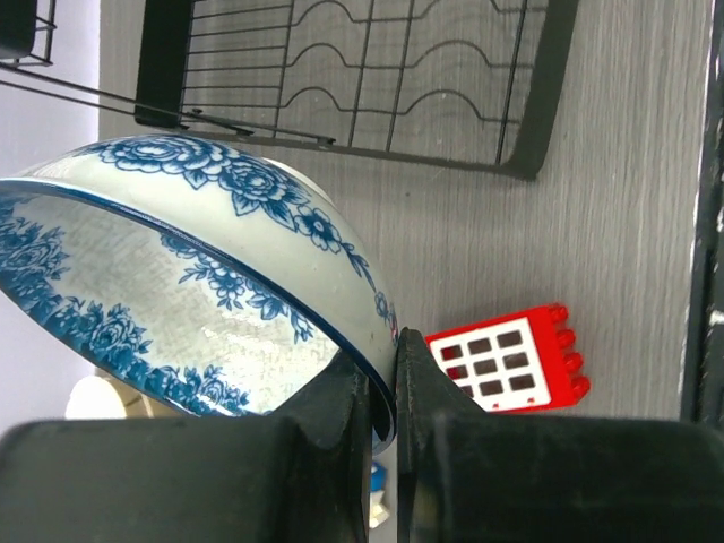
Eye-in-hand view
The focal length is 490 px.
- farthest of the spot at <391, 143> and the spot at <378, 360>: The spot at <391, 143>
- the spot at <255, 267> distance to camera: 0.093 meters
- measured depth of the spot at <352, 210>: 0.425 meters
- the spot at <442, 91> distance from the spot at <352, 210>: 0.125 meters
